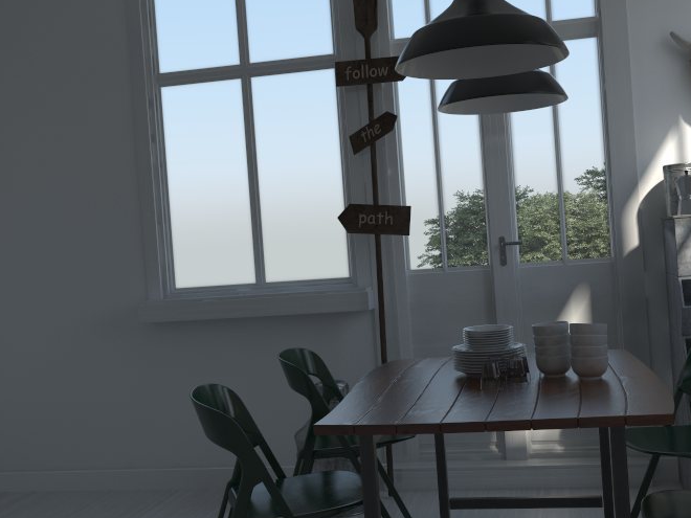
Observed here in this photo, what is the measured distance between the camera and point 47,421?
6.24 m

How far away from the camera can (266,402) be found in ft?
19.3

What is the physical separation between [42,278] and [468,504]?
3.33m

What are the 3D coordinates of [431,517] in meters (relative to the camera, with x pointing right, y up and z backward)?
(0.46, -1.39, -4.96)

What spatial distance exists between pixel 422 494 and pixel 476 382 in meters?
2.05

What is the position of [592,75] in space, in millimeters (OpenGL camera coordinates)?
(1453, 1080, -5421)

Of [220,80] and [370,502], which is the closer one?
[370,502]

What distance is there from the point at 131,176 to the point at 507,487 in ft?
10.0

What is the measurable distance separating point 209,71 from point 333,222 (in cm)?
126

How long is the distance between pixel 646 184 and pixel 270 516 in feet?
10.4

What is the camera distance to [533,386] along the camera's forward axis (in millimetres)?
3390

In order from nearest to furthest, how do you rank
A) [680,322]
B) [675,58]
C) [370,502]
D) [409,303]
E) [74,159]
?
[370,502], [680,322], [675,58], [409,303], [74,159]

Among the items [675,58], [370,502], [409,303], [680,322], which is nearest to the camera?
[370,502]

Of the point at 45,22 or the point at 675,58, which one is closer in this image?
the point at 675,58

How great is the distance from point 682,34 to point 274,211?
265cm

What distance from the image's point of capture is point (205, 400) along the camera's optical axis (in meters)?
3.60

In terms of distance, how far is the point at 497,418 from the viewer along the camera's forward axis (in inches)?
111

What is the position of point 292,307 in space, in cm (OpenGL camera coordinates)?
(-32, -29, -565)

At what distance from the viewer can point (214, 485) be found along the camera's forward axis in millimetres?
5955

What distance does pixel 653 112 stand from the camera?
5.29 metres

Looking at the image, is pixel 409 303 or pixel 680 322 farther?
pixel 409 303

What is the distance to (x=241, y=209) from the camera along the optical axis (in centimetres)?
595

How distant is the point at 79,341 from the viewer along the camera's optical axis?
6172mm
